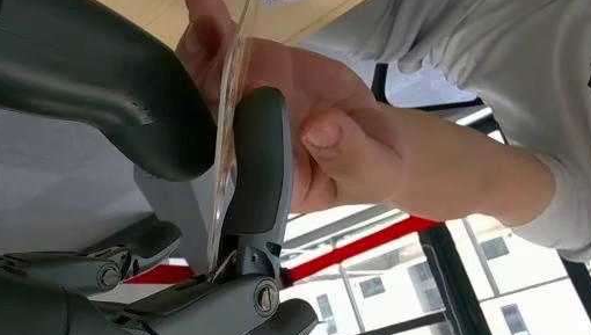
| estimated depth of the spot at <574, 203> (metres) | 0.67 |
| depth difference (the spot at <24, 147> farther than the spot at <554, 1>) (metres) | 1.36 |
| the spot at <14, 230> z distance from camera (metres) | 3.05 |
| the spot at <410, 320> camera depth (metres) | 3.92 |
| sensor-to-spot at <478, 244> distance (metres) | 3.74 |
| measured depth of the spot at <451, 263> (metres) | 3.71 |
